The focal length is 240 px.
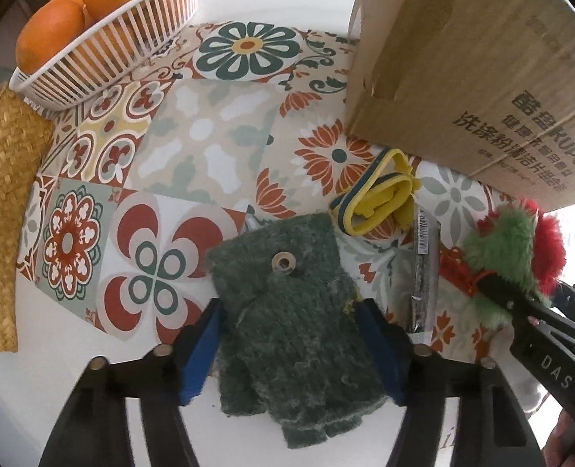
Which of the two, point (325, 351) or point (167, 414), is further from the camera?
point (325, 351)

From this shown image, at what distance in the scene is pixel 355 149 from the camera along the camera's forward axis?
0.482ft

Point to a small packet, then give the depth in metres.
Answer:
(425, 268), 0.115 metres

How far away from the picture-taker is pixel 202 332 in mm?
84

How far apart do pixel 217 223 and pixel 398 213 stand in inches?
4.16

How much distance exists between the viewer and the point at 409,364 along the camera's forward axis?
62mm

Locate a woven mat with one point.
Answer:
(2, 208)

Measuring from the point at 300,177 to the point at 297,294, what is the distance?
0.072 metres

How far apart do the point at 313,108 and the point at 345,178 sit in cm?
5.7

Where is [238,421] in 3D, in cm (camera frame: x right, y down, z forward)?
(-3.1, 11.5, 11.5)

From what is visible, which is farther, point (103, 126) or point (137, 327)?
point (103, 126)

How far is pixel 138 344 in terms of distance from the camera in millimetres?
121

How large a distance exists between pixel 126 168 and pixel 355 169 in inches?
6.12

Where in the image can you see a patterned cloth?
(215, 129)

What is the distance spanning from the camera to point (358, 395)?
8.7cm

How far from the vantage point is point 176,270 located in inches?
5.12

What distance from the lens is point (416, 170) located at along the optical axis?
14.5 cm

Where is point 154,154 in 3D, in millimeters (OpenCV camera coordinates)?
(-91, -54, 142)

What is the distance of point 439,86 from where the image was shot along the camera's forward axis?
0.077m

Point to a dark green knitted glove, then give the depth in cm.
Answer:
(294,308), 9.8 cm

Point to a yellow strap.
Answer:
[377, 200]

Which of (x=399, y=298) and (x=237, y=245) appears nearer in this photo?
(x=237, y=245)
